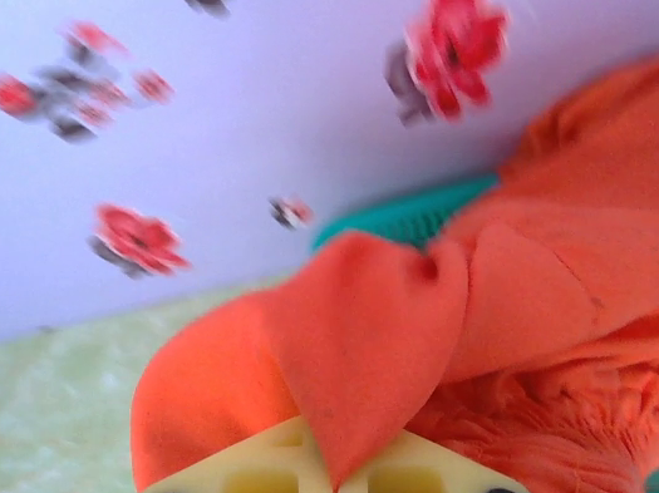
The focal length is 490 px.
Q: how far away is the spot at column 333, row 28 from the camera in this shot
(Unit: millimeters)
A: 321 millimeters
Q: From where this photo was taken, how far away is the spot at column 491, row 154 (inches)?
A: 17.2 inches
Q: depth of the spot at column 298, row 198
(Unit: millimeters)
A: 456 millimeters
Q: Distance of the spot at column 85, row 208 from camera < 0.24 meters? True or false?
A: false
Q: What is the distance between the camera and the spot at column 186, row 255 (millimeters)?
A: 508 millimeters
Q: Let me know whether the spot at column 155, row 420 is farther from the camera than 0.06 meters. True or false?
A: true
